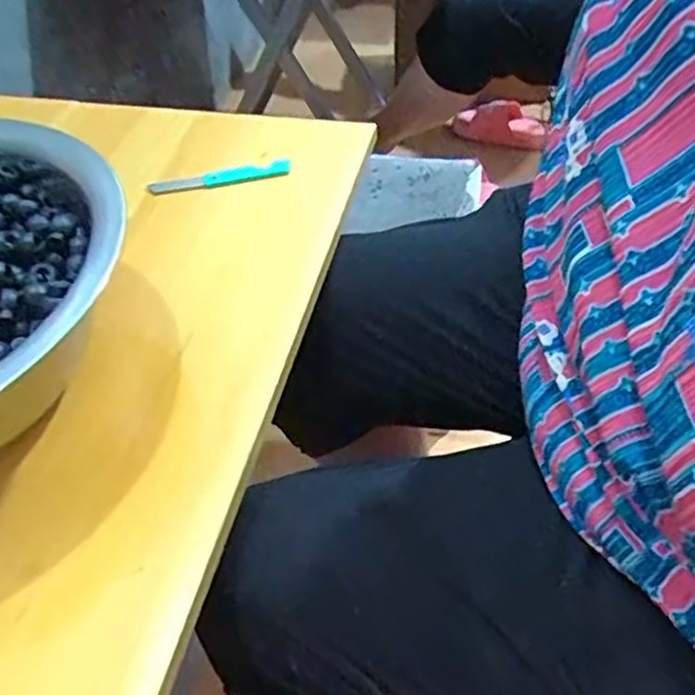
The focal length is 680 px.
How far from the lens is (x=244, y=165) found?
1.839ft

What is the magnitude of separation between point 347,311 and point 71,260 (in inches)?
7.53

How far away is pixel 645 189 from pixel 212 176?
396 millimetres

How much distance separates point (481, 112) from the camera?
1.461 meters

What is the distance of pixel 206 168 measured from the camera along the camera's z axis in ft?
1.850

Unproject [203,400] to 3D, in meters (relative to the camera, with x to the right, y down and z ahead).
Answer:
(-0.086, 0.032, 0.410)

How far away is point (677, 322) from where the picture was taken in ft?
0.684

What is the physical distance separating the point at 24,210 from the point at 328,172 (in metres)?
0.238

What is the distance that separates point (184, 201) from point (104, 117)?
0.606ft

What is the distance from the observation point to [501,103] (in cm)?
149.5

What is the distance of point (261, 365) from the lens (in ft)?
1.410

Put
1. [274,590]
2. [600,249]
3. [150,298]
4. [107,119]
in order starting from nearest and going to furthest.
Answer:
[600,249]
[274,590]
[150,298]
[107,119]

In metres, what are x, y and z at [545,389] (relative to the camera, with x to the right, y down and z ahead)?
(0.100, 0.021, 0.344)

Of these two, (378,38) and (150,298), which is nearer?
(150,298)

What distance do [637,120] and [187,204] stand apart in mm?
375

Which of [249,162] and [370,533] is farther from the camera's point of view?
[249,162]

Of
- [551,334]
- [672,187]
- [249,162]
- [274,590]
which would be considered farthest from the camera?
[249,162]

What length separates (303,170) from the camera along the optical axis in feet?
1.853

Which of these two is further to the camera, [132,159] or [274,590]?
[132,159]

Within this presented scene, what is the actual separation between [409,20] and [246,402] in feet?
4.395

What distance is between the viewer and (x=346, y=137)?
0.585 metres

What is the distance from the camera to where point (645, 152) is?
0.239 meters

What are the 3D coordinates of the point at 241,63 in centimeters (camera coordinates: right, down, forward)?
(-26.2, -70.3, 168.9)
